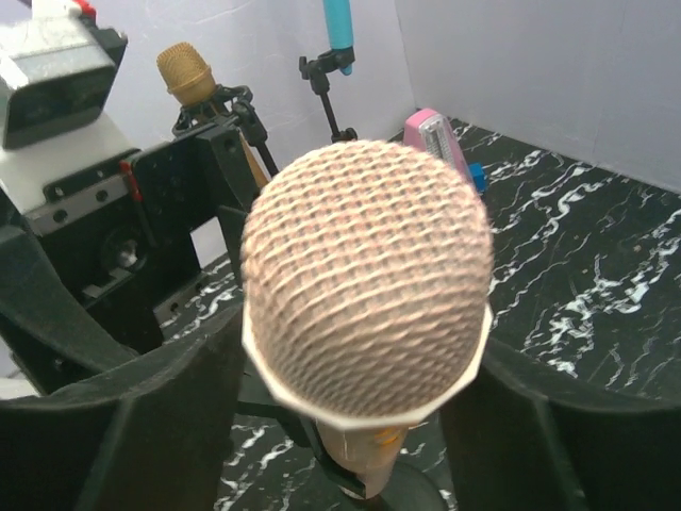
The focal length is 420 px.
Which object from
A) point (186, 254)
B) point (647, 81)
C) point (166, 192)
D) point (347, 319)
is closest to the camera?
point (347, 319)

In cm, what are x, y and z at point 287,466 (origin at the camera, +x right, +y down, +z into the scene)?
(-5.9, 23.1, 46.3)

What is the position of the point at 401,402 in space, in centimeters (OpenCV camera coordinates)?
(1.0, 2.4, 7.0)

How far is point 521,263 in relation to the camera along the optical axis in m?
0.556

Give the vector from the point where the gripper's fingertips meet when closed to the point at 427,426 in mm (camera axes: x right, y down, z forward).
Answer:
(95, 160, 300)

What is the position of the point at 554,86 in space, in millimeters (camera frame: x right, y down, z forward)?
(324, -262, 625)

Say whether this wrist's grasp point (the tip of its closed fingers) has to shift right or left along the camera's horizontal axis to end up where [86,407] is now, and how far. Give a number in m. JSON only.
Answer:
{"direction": "left", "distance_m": 0.034}

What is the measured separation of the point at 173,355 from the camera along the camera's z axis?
0.096 m

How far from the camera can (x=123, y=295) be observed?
203mm

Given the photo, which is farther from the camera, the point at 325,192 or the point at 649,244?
the point at 649,244

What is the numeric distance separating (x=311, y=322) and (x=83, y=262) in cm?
17.2

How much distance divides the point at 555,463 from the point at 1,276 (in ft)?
0.558

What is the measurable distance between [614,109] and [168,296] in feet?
2.062

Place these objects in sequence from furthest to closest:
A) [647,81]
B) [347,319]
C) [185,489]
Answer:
[647,81], [185,489], [347,319]

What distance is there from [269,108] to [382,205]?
2.380 feet

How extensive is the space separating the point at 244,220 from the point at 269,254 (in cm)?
16.6

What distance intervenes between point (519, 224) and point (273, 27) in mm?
497

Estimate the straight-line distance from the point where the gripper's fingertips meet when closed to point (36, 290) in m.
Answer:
0.109

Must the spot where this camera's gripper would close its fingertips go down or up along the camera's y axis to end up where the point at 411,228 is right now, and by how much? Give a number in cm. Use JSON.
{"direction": "up", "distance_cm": 2.5}

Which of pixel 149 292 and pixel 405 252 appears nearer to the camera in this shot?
pixel 405 252

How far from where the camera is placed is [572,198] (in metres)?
0.609

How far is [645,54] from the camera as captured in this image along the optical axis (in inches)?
19.91

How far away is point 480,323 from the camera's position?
0.240 feet

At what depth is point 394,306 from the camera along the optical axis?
0.205 ft

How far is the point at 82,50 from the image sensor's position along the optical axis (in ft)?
0.501

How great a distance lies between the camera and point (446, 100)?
2.742ft
